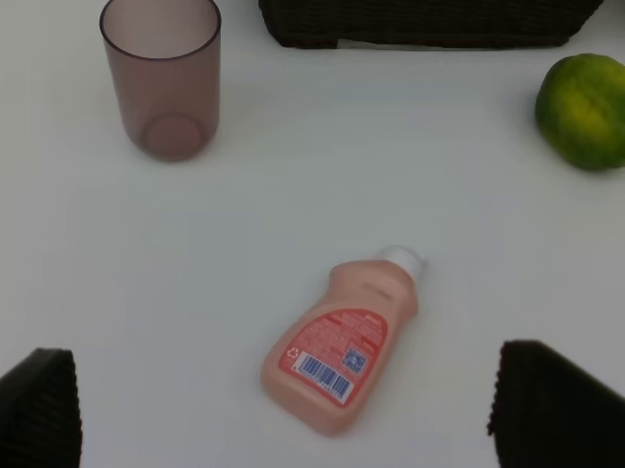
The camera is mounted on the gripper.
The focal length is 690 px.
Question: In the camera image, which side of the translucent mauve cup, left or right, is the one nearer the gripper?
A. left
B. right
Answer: B

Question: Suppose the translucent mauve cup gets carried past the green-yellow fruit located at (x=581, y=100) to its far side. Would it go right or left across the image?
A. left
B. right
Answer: B

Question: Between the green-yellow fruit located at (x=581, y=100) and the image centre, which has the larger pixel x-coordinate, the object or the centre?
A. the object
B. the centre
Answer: A

